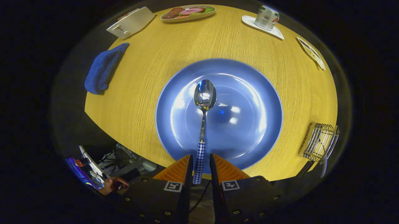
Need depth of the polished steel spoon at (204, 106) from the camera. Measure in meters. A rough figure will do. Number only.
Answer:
0.16
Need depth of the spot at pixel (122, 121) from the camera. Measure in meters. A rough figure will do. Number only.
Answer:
0.20
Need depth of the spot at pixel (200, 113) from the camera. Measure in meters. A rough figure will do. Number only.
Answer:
0.17
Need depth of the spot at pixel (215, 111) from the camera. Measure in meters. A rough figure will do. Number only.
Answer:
0.17
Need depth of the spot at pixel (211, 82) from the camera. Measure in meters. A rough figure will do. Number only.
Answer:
0.15
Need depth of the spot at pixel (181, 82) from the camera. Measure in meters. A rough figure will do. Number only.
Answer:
0.15
